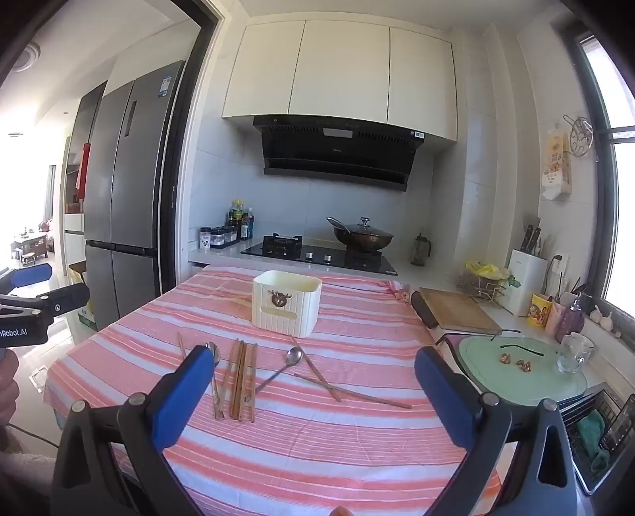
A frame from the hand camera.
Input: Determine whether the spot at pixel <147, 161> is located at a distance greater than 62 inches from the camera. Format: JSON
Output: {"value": false}
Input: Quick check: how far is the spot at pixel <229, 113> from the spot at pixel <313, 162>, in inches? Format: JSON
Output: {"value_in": 22.3}
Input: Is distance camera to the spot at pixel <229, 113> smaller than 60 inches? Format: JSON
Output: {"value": true}
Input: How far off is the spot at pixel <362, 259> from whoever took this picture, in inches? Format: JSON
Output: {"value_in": 47.7}
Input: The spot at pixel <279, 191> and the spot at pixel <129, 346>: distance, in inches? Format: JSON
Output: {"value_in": 51.4}
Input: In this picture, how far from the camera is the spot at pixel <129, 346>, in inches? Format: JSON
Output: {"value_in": 16.4}
